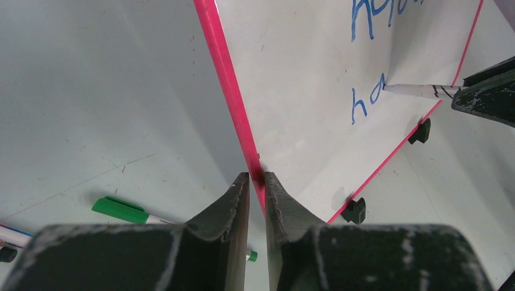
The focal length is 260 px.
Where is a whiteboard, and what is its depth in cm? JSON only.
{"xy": [319, 51], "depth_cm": 13.9}
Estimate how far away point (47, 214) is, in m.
0.21
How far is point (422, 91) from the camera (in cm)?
18.7
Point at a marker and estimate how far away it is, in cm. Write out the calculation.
Pixel: (436, 92)
Opposite edges: (387, 91), (455, 92)
Size in pixels = √((455 − 387)² + (92 − 91)²) = 68 px
Actual size ≈ 4.9 cm
Depth = focal length × actual size / size in pixels = 260 × 4.9 / 68 = 18.7 cm
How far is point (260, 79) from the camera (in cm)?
11.9
